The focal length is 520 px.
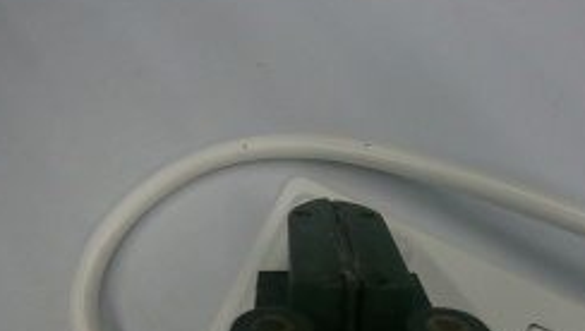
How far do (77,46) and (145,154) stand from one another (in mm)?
43

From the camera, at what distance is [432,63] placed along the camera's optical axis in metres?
0.159

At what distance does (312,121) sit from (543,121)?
0.066 m

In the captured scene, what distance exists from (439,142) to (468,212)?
2.2 centimetres

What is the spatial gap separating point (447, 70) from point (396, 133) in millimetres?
25

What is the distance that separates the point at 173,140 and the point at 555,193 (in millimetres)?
108

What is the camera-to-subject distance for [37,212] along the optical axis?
145 mm

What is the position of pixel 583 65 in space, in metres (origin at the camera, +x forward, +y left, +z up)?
(0.158, -0.086, 0.029)

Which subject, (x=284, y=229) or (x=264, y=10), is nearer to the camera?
(x=284, y=229)

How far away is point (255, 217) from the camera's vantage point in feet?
0.469

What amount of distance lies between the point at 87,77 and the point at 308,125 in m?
0.069

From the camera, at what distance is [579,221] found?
12.3 cm

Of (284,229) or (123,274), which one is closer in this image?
(284,229)

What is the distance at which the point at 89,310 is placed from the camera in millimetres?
127

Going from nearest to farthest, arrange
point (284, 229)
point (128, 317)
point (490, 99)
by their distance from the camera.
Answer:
point (284, 229) < point (128, 317) < point (490, 99)

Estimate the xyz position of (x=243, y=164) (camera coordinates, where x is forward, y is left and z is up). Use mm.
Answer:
(148, 14, 0)

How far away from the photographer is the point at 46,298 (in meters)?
0.137

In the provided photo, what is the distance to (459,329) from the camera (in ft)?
0.221

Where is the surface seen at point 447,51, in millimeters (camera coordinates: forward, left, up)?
(160, -46, 34)

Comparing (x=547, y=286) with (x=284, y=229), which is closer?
(x=284, y=229)

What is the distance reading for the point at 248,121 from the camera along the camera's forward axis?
0.505 feet

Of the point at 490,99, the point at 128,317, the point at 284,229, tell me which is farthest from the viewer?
the point at 490,99

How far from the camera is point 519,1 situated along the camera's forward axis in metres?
0.166
